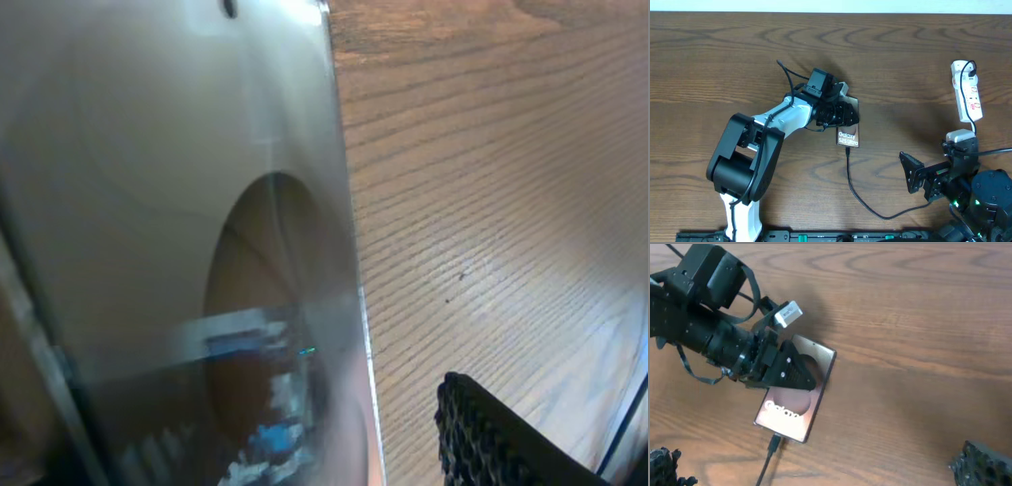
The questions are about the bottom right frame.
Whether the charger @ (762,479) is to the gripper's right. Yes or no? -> no
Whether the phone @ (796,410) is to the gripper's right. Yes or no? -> no
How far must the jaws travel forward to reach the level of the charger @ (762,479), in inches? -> 8.6 in
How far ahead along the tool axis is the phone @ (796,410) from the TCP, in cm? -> 28.2 cm
